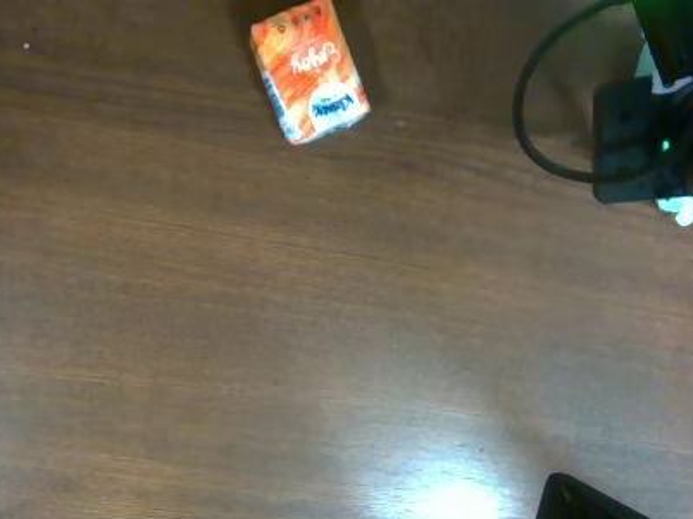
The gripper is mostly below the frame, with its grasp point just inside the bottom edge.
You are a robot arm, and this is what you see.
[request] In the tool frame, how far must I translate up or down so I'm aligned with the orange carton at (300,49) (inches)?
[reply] Shift 2.6in up.
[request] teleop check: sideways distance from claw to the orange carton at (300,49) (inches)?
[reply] 0.9in to the right, more or less.
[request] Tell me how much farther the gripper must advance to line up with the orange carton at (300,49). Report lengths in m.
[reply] Around 0.305m forward.
